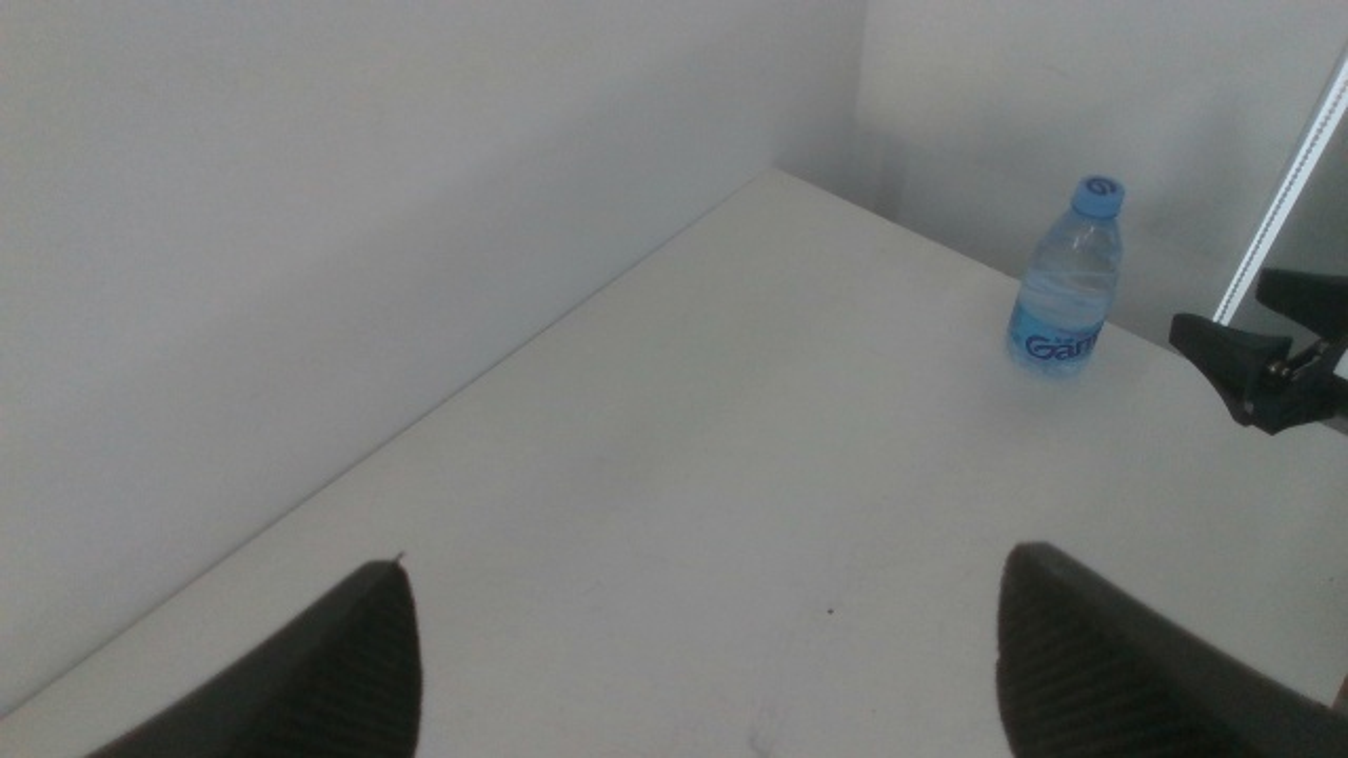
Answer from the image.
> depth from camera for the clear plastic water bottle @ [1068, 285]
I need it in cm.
Around 66.9 cm.
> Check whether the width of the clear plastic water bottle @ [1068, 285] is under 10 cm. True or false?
true
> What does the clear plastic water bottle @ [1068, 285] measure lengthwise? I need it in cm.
I make the clear plastic water bottle @ [1068, 285] about 15.5 cm.
